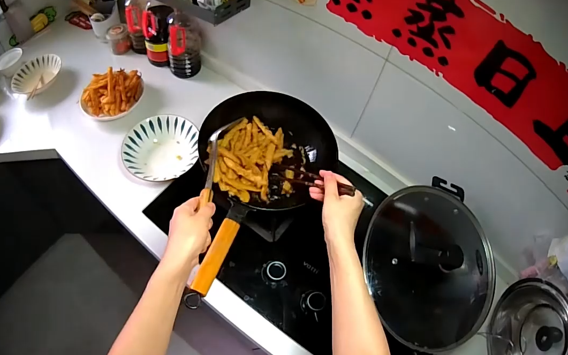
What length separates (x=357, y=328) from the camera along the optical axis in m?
0.415

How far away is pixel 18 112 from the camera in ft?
2.675

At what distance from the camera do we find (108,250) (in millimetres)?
1382

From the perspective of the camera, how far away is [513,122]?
542mm

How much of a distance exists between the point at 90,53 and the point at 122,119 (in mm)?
386

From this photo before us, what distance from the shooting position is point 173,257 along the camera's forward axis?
0.405m

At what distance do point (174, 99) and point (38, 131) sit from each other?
45.1cm

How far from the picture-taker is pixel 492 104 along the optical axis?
0.559m

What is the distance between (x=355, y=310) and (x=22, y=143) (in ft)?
3.313

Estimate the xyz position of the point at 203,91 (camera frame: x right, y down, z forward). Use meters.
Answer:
(-0.238, -0.263, 0.951)

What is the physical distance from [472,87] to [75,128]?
3.384 feet

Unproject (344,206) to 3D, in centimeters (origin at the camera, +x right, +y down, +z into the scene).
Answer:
(9.5, 4.5, 51.2)

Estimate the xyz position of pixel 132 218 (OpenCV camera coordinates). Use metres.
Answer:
(-0.355, 0.098, 0.716)

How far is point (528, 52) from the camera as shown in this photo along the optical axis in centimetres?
43.8

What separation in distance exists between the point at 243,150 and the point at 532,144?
63.6 centimetres

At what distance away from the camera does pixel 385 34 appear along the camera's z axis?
61.9 centimetres

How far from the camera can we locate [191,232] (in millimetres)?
428

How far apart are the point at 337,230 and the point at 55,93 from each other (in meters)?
0.953
